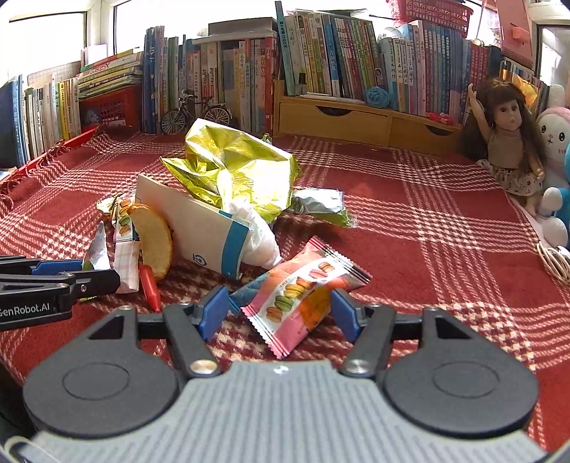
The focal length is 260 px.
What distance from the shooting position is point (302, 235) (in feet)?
0.852

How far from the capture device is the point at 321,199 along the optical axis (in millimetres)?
251

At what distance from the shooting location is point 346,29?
0.476m

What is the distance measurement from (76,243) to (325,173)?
1.125 feet

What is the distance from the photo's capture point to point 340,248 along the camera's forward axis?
24.4cm

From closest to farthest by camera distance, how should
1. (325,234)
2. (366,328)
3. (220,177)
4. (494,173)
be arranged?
(366,328), (220,177), (325,234), (494,173)

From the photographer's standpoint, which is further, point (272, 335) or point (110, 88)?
point (110, 88)

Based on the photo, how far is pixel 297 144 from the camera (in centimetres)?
50.8

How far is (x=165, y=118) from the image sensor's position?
0.573 meters

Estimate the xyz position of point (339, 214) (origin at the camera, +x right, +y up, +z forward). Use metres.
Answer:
(0.054, 0.012, 0.247)

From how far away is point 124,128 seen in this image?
566 millimetres

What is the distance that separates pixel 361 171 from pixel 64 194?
487 mm

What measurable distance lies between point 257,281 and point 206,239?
52 millimetres

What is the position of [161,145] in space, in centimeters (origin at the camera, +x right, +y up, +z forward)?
(-25.1, 16.8, 49.6)

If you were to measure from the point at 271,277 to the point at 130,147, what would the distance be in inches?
20.04

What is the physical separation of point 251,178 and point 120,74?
59.9 cm

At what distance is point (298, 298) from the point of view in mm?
162

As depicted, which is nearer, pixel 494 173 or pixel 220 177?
pixel 220 177

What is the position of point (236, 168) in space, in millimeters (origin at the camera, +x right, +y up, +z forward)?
(-47, 60, 265)

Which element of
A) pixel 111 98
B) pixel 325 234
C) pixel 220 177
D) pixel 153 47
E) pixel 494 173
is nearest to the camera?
pixel 220 177

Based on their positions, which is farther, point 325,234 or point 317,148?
point 317,148

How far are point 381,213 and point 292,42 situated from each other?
47.4cm

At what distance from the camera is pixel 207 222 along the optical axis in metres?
0.191
